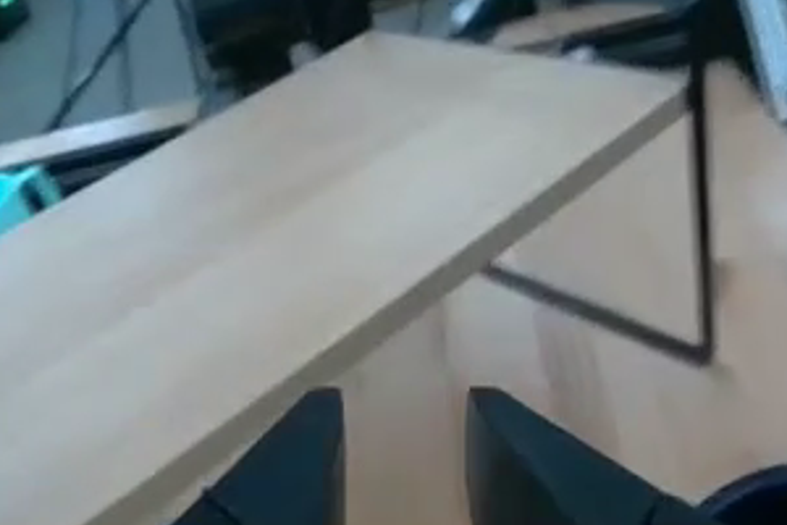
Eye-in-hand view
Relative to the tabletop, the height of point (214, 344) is 0.145 m.
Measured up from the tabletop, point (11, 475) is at 0.145 m.
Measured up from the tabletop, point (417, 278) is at 0.146 m.
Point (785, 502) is 0.082 m above the tabletop.
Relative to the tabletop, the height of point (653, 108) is 0.147 m.
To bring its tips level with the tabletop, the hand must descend 0.223 m.
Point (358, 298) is 0.146 m above the tabletop.
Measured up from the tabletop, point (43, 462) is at 0.145 m.
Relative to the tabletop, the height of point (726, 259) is 0.000 m.
